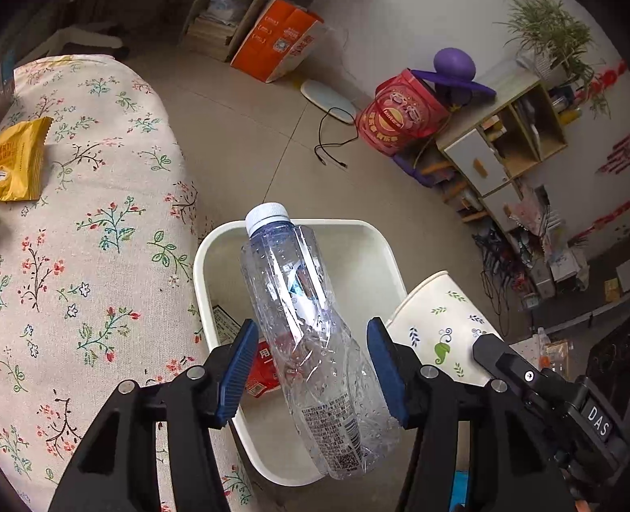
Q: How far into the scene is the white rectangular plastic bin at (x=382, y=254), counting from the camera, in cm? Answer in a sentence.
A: From where the picture was taken, the white rectangular plastic bin at (x=382, y=254) is about 29.1 cm away.
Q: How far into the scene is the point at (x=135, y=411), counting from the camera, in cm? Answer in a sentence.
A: From where the picture was taken, the point at (x=135, y=411) is about 4.9 cm away.
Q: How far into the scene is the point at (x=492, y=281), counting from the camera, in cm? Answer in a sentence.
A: From where the picture was taken, the point at (x=492, y=281) is about 127.0 cm away.
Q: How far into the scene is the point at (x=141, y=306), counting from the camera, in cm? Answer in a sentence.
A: From where the picture was taken, the point at (x=141, y=306) is about 13.3 cm away.
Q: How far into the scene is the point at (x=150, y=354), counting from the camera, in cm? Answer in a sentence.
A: From where the picture was taken, the point at (x=150, y=354) is about 12.6 cm away.
